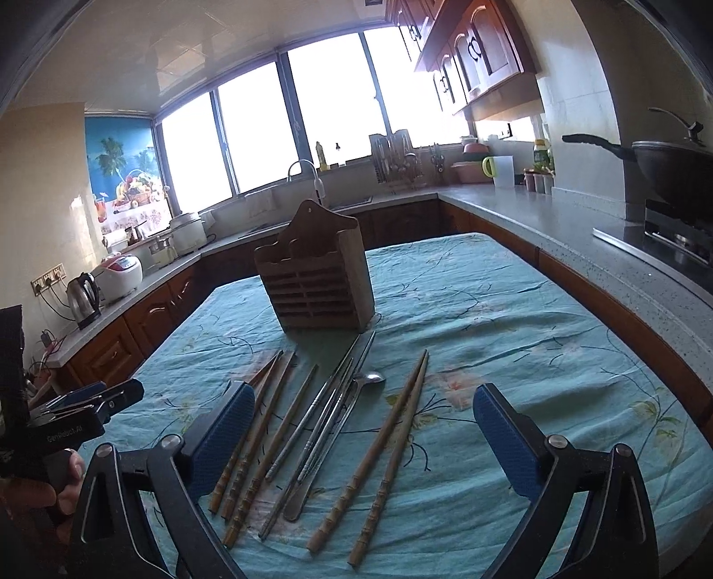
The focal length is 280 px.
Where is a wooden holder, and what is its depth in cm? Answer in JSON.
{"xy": [313, 272], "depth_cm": 35.2}
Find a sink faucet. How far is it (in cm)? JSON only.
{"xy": [317, 181], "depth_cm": 164.6}
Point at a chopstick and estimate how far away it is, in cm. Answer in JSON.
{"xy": [402, 439], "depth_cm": 20.5}
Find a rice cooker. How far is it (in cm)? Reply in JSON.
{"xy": [186, 228], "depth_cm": 163.7}
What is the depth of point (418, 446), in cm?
19.6
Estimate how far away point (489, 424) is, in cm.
9.0
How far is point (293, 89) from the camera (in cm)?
159.3
